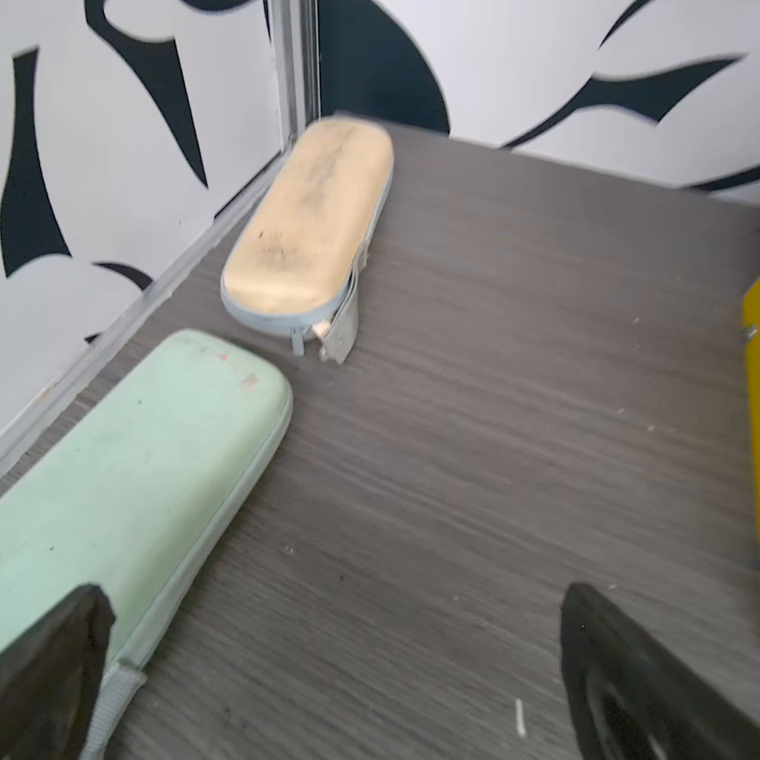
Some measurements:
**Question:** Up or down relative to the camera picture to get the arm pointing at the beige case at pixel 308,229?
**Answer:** That's a move up.

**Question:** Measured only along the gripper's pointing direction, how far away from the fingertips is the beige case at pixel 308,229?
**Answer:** It's 20.9 cm.

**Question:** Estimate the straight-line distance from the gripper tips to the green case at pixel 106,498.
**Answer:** I'd put it at 11.6 cm.

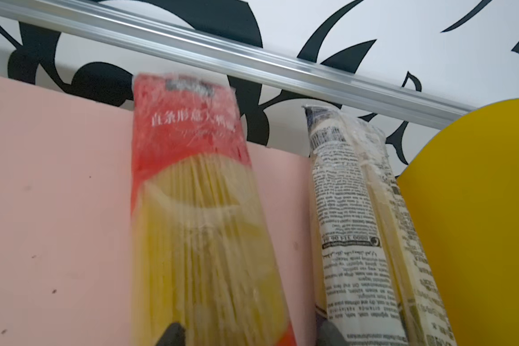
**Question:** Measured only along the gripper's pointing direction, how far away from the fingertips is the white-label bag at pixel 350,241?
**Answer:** It's 8.1 cm.

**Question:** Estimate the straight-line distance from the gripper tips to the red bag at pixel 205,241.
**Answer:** I'd put it at 6.4 cm.

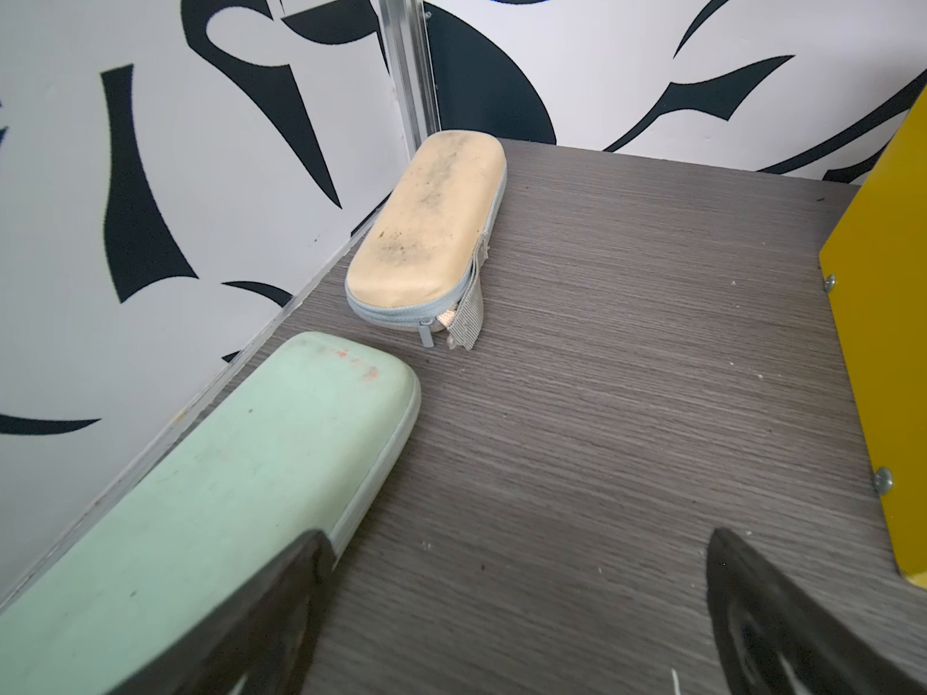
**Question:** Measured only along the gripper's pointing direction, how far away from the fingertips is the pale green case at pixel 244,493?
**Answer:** It's 3.8 cm.

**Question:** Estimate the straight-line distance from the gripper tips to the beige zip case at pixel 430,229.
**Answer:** I'd put it at 18.1 cm.

